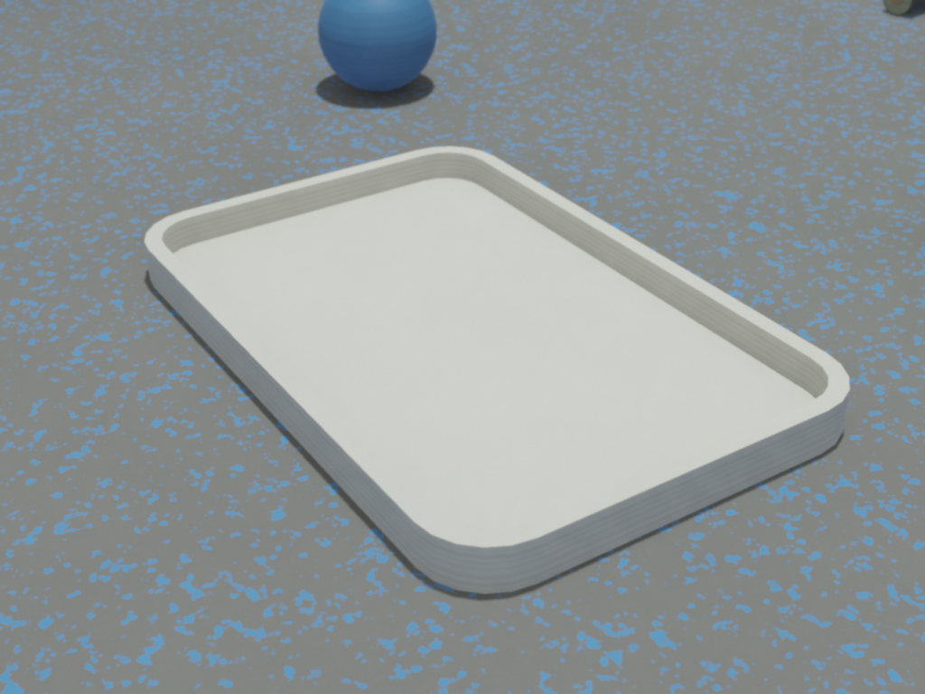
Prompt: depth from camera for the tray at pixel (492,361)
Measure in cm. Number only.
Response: 32.2

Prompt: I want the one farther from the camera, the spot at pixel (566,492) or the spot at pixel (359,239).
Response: spot at pixel (359,239)

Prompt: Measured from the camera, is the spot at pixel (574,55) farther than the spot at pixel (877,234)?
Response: Yes

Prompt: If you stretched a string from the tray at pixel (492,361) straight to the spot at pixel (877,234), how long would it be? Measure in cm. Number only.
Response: 13.3

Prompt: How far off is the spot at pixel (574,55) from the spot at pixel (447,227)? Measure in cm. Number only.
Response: 16.2

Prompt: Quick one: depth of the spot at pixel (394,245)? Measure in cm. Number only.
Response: 37.5

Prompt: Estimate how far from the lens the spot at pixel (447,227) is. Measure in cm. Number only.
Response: 38.4

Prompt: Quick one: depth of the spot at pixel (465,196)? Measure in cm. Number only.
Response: 40.2

